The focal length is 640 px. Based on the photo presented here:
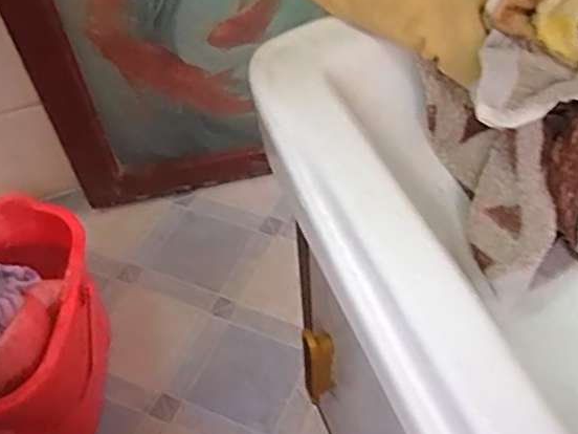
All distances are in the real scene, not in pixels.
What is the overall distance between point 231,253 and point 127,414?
376mm

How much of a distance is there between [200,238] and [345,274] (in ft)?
3.67

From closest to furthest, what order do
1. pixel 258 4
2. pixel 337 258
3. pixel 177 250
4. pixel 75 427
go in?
1. pixel 337 258
2. pixel 75 427
3. pixel 258 4
4. pixel 177 250

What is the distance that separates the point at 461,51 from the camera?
29.0 cm

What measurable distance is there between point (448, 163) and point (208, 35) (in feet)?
2.94

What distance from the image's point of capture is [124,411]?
1131 millimetres

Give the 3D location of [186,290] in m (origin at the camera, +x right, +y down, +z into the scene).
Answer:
(-0.205, 0.148, 1.285)

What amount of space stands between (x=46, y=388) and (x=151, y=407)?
245 millimetres

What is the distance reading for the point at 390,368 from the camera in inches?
9.41

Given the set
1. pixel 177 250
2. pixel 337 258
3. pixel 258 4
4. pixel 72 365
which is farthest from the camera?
pixel 177 250

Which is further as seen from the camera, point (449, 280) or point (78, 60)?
point (78, 60)

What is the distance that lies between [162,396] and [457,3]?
3.263ft

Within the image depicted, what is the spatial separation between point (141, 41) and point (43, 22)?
0.552 feet

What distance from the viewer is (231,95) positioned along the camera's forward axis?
1254 mm

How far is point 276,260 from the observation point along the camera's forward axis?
1292 mm

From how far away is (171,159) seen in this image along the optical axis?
1351 mm

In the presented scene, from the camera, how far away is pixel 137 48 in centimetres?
114.7

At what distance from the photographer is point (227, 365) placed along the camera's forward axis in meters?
1.17

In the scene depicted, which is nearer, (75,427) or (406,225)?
(406,225)

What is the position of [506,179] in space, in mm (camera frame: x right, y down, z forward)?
(110, -19, 319)

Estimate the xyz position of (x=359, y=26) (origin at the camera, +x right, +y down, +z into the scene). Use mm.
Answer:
(36, -97, 323)

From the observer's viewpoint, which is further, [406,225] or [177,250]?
[177,250]

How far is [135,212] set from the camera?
4.633 feet
